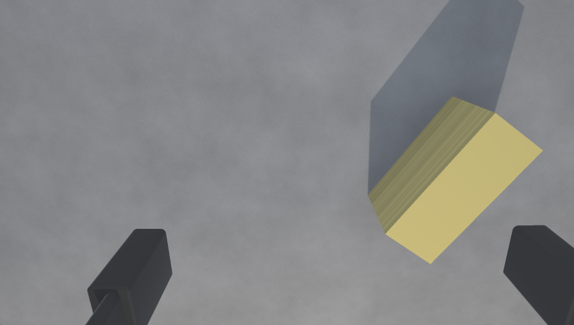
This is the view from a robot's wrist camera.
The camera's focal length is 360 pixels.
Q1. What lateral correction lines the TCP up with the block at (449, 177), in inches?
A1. 3.2 inches to the right

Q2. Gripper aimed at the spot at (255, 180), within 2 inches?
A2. no

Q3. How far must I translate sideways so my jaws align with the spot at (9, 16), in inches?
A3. 8.3 inches to the left

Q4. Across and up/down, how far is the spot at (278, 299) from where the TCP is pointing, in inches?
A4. 1.0 inches to the left and 6.5 inches down

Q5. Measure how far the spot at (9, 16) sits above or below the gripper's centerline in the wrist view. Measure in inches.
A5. 2.8 inches up

